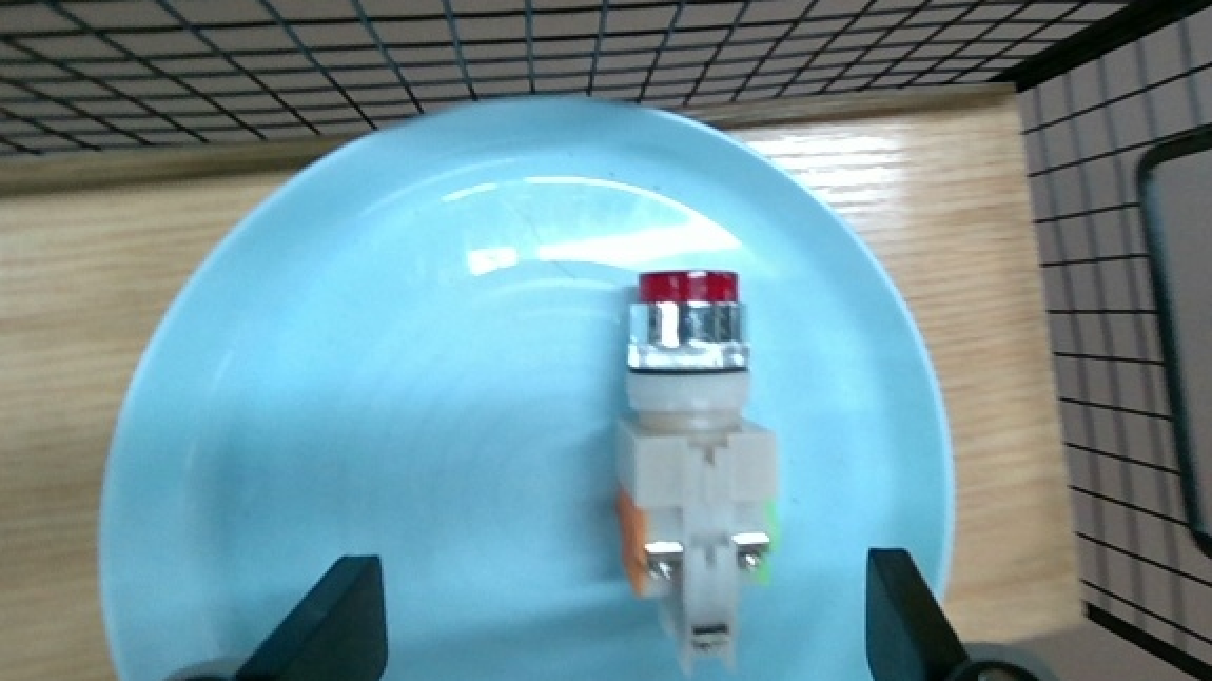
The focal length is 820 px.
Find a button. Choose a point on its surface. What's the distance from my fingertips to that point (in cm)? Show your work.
Where the fingertips would meet: pixel (629, 571), depth: about 16.4 cm
Button: pixel (690, 462), depth: about 18.9 cm
Forward = object depth - fingertip depth = 18.9 - 16.4 = 2.5 cm
Right of the fingertips: about 1.2 cm
Down from the fingertips: about -1.6 cm
Distance = sqrt(forward^2 + right^2 + down^2) = sqrt(2.5^2 + 1.2^2 + (-1.6)^2) = 3.2 cm
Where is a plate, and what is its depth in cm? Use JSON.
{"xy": [380, 420], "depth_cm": 21.0}
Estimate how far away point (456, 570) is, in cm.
21.4
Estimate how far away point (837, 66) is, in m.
0.258
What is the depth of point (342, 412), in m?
0.205
